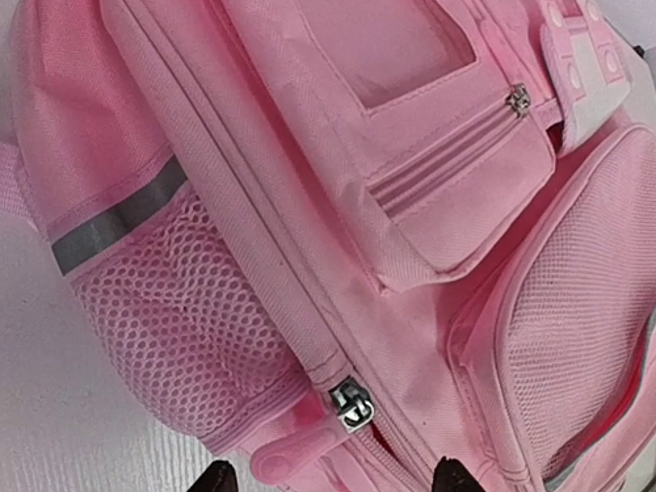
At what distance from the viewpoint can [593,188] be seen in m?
0.177

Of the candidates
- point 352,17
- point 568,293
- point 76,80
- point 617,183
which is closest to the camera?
point 76,80

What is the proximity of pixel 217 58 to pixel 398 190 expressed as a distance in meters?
0.062

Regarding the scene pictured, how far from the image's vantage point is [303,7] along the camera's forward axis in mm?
122

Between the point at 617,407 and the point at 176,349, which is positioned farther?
the point at 617,407

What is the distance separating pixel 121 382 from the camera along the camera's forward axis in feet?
0.548

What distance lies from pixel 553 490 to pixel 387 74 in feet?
0.575

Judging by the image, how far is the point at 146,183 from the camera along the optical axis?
11.9 centimetres

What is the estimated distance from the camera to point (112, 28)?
103 millimetres

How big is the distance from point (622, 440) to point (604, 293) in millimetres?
86

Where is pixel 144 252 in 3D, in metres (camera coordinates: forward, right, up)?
(0.119, -0.051, -0.002)

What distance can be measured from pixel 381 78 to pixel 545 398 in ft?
0.422

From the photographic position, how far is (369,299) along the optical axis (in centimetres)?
13.4

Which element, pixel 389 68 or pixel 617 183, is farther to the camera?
pixel 617 183

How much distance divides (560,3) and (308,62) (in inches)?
7.15

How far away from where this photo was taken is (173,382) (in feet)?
0.397

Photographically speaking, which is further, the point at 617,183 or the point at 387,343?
the point at 617,183

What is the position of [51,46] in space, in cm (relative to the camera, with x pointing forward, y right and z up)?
(10.4, -8.0, 5.8)

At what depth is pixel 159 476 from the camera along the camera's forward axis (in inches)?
6.62

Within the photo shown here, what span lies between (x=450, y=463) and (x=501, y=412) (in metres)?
0.063

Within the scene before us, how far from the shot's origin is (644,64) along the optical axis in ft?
2.099

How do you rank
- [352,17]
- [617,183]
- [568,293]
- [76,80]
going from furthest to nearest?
[617,183], [568,293], [352,17], [76,80]

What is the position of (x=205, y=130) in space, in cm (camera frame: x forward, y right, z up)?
(11.1, -3.2, 3.0)
